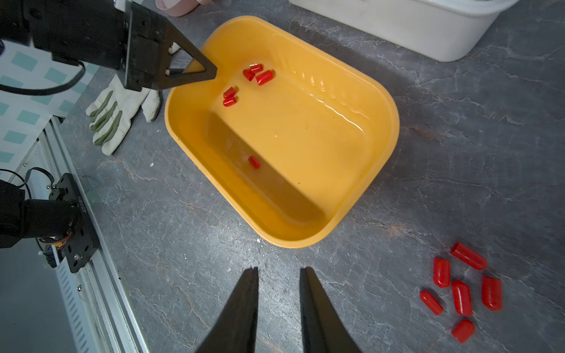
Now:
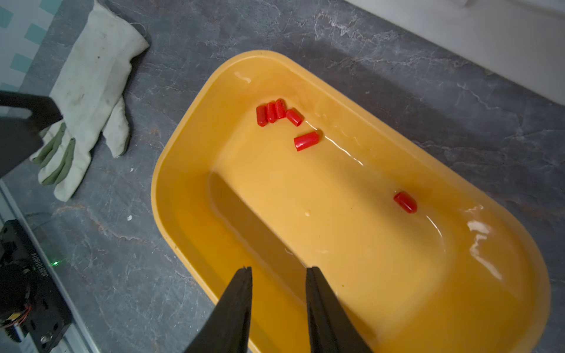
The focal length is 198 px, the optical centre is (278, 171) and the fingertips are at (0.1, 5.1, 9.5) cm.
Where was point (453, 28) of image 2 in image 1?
[365, 17]
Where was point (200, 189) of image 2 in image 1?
[202, 121]
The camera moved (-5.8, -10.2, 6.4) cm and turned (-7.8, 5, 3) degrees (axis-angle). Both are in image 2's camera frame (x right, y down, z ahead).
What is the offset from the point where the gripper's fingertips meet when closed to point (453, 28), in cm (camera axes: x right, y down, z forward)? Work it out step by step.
Match in image 1: (365, 17)
Lens distortion: small
With the camera's turn undone = (365, 17) rotated by (7.8, -5, -3) degrees = (345, -30)
Parallax in x = 345 - 453 = -108 px
Pixels from centre = 345 - 278 = 67 px
Depth = (focal length · move right - pixels from centre · move ahead) / parallax = (198 · (-5.8) - 67 · 6.4) / (-108) = (-1148.4 - 428.8) / (-108) = -1577.2 / (-108) = 14.6 cm
Right of the camera ≈ 13.0 cm
Down from the camera ≈ -9.8 cm
From the fingertips = (right, down, depth) - fingertips = (13.0, -9.8, 14.6) - (0.1, 5.1, 9.5) = (12.9, -14.9, 5.1) cm
Between the fingers? no
